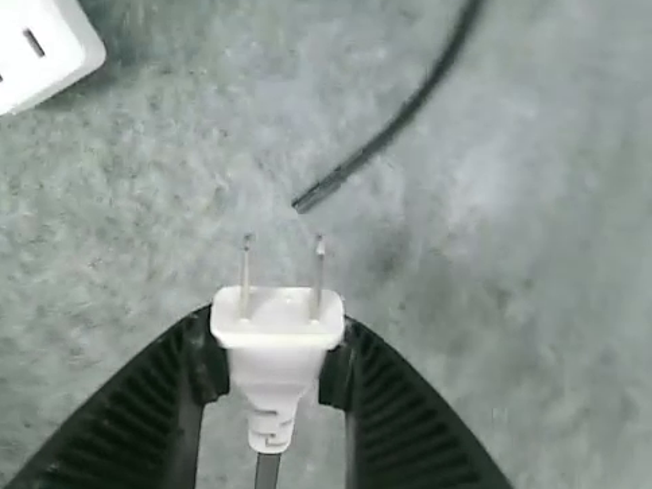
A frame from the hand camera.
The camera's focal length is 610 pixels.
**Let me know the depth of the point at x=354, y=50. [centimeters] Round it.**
Approx. 17 centimeters.

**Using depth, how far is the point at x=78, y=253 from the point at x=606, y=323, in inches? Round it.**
Approx. 7 inches.

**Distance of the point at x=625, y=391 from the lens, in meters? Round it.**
Approx. 0.23 meters.

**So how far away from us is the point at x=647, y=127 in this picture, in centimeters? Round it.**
Approx. 19 centimeters.

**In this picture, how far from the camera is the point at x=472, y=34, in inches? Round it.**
Approx. 7 inches.

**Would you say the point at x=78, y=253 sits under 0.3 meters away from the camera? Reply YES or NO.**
YES.

